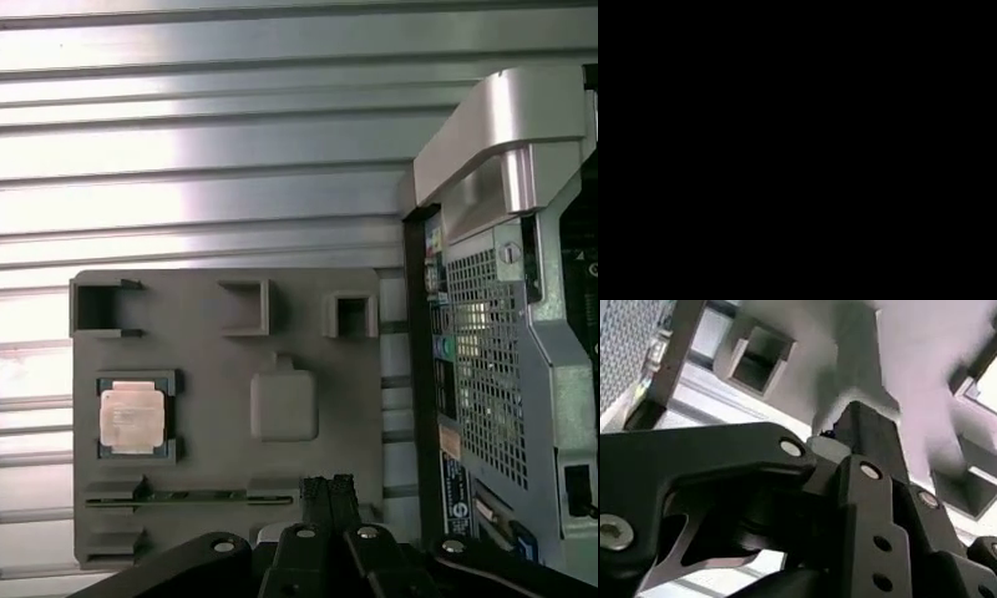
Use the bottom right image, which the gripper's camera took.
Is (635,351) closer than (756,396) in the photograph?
Yes

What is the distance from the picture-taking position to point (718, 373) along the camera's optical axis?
0.36 m

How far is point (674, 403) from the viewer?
14.95 inches

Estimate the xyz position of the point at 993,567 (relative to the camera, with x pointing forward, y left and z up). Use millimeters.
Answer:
(111, -42, -25)

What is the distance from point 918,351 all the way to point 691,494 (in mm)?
271

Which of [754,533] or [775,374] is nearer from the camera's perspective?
[754,533]

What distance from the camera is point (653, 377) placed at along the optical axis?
1.143 feet

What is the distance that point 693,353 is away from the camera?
36.0cm

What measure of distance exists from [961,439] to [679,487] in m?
0.30

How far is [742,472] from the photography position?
10.1 cm

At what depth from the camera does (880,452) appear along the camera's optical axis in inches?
5.47

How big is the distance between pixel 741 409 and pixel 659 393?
56 mm

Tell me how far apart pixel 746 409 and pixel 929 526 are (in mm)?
275

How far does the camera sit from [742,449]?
106 millimetres

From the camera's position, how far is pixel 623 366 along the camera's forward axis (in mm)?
263

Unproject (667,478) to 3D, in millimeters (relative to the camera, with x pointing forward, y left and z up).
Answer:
(89, 21, -5)

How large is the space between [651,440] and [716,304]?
263 millimetres

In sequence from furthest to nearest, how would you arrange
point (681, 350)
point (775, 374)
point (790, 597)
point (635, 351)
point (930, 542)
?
point (681, 350) → point (775, 374) → point (635, 351) → point (930, 542) → point (790, 597)

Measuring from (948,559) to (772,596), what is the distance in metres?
0.04

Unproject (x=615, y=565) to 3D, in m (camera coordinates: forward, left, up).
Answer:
(0.069, 0.023, -0.015)

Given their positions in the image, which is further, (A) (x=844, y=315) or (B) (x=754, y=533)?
(A) (x=844, y=315)

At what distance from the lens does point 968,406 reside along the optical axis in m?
0.34

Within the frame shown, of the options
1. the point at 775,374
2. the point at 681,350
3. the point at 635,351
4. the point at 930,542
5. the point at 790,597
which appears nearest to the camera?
the point at 790,597
